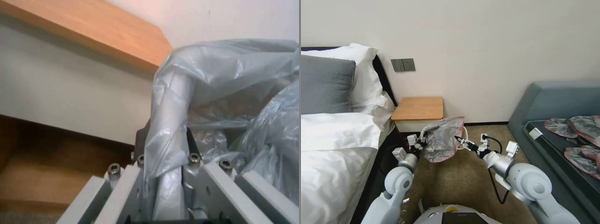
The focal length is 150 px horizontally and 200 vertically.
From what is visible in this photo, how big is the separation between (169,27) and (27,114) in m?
0.487

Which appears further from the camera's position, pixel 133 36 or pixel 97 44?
pixel 133 36

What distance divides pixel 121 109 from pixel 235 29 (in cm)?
55.9

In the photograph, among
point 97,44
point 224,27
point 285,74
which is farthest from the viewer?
point 224,27

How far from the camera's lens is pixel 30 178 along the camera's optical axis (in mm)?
427

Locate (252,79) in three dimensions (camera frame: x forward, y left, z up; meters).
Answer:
(0.137, -0.095, 0.024)

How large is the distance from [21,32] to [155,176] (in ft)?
0.907

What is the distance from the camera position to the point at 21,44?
0.242 meters

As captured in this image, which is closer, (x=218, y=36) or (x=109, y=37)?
(x=109, y=37)

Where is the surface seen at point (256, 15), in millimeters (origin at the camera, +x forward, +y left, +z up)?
(596, -433, 296)

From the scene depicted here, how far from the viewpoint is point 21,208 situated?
41.4cm

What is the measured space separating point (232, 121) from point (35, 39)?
0.998 feet

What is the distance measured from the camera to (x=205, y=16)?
1.870 feet

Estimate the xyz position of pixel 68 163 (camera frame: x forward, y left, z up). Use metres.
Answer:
(0.499, 0.266, -0.123)

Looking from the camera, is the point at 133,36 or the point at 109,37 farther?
the point at 133,36

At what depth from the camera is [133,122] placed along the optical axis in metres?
0.344

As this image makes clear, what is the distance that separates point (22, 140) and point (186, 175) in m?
0.579

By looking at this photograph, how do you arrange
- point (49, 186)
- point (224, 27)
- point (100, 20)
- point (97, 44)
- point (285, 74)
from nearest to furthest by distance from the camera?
point (285, 74), point (97, 44), point (100, 20), point (49, 186), point (224, 27)

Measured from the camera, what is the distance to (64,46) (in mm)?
253

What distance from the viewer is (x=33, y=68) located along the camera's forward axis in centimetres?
26.0

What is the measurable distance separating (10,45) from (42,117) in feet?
0.359

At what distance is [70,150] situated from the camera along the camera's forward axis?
20.82 inches

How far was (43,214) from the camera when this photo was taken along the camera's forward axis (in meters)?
0.439
